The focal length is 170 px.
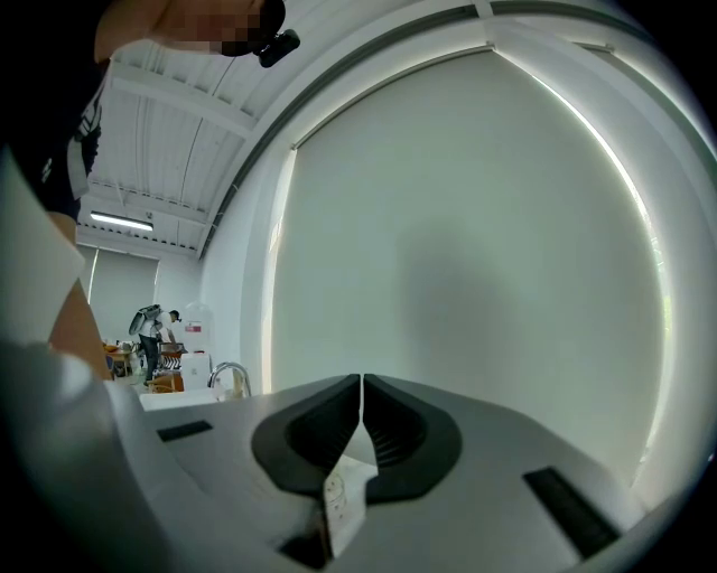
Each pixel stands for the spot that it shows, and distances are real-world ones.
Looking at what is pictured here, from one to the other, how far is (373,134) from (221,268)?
5.191 ft

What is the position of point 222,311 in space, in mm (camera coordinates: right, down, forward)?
(-1027, 182, 1054)

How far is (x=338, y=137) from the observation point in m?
0.836

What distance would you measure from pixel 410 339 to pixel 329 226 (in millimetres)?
569

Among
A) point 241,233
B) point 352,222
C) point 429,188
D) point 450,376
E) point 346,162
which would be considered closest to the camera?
point 450,376

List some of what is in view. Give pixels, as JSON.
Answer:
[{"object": "small white paper tag", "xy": [343, 492]}]

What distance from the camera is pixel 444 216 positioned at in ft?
1.474

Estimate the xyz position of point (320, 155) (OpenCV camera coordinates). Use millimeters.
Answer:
(-248, -846, 904)

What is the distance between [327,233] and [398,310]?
46.4 centimetres

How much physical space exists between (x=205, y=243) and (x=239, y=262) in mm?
3159

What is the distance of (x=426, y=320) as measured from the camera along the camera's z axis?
1.451 feet

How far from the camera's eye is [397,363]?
1.542ft

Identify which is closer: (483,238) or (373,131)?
(483,238)

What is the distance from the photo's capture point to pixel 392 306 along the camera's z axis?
19.83 inches

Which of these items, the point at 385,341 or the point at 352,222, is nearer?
the point at 385,341

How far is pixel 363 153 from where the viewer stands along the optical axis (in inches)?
26.94

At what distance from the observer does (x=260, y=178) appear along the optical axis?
101.0cm

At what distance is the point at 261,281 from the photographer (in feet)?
2.873
